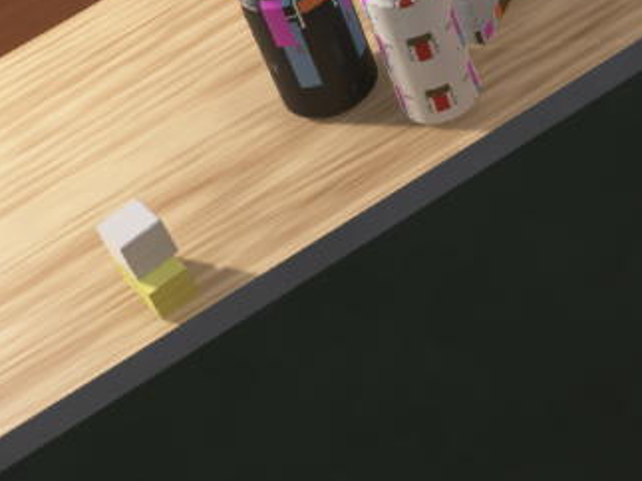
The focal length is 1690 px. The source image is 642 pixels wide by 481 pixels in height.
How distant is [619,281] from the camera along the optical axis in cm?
94.1

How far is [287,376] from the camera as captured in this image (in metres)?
0.860

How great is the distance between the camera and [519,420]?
0.970 meters

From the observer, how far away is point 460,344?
909 millimetres

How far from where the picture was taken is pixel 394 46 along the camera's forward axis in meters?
1.256

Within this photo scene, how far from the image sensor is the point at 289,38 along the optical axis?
50.93 inches
